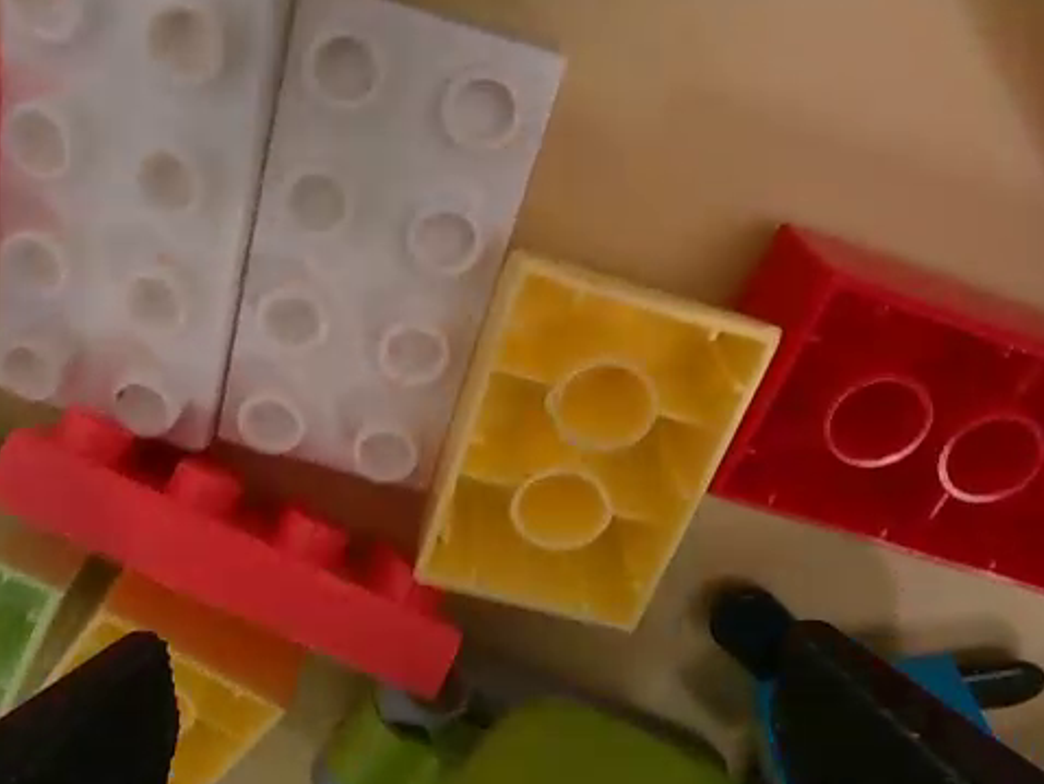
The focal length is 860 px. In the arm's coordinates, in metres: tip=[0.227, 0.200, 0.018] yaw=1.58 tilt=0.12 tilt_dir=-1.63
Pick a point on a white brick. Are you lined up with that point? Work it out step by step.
White brick: pixel (392, 241)
Where the gripper would land: (497, 548)
Gap right in the picture ≈ -0.015 m
Gap up in the picture ≈ 0.040 m
Picture right, in the arm's axes = (cos(yaw), sin(yaw)) = (cos(1.58), sin(1.58)) = (-0.009, 1.000)
Picture up, in the arm's axes = (-sin(yaw), cos(yaw)) = (-1.000, -0.009)
Move = gap right · picture right + gap up · picture up = -0.015 · (-0.009, 1.000) + 0.040 · (-1.000, -0.009) = (-0.040, -0.015) m
Target = tip + move = (0.227, 0.200) + (-0.040, -0.015) = (0.187, 0.185) m
Length of the move = √((-0.040)² + (-0.015)²) = 0.043 m
Lined up (within 0.02 m)? 0.043 ≥ 0.02, so no
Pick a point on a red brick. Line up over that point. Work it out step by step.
Red brick: pixel (970, 426)
Where the gripper would land: (497, 548)
Gap right in the picture ≈ 0.058 m
Gap up in the picture ≈ 0.019 m
Picture right, in the arm's axes = (cos(yaw), sin(yaw)) = (cos(1.58), sin(1.58)) = (-0.009, 1.000)
Picture up, in the arm's axes = (-sin(yaw), cos(yaw)) = (-1.000, -0.009)
Move = gap right · picture right + gap up · picture up = 0.058 · (-0.009, 1.000) + 0.019 · (-1.000, -0.009) = (-0.020, 0.058) m
Target = tip + move = (0.227, 0.200) + (-0.020, 0.058) = (0.207, 0.258) m
Length of the move = √((-0.020)² + 0.058²) = 0.061 m
Lined up to begin with (within 0.02 m)? 0.061 ≥ 0.02, so no
